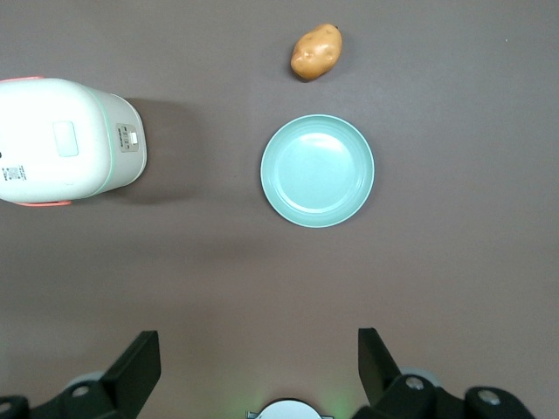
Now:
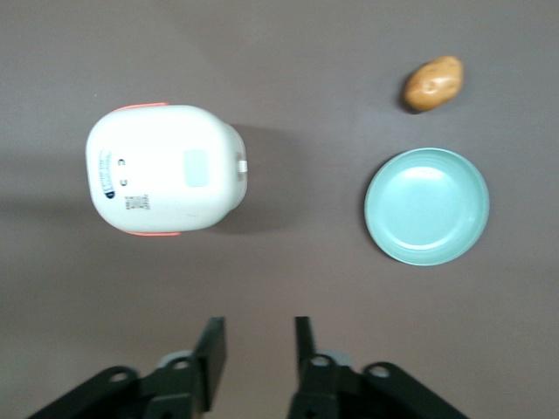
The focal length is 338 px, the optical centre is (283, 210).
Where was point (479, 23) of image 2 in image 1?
out of view
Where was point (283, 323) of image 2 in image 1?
[195, 287]
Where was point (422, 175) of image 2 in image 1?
[314, 141]
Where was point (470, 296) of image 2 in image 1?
[367, 255]
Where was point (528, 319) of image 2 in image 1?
[421, 274]
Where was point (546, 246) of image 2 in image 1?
[434, 206]
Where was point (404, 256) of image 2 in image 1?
[302, 219]
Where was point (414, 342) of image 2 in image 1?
[318, 300]
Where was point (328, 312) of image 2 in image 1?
[237, 275]
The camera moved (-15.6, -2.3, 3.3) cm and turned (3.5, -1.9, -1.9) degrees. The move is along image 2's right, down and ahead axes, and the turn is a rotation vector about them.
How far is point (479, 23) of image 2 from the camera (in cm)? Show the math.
In image 1: out of view, so can't triangulate
Depth ≈ 53.4 cm
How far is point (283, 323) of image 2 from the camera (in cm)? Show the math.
In image 1: (195, 287)
Lens distortion: small
With the camera's turn undone = (195, 287) rotated by (-3.5, 1.9, 1.9) degrees = (203, 305)
Shift in x = 203 − 283 = -80 px
Pixels from centre = 203 − 283 = -80 px
Depth = (focal length × move right − pixels from centre × move ahead) ÷ shift = (338 × (-15.6) − (-80) × 3.3) ÷ (-80) = (-5272.8 − (-264)) ÷ (-80) = -5008.8 ÷ (-80) = 62.6 cm
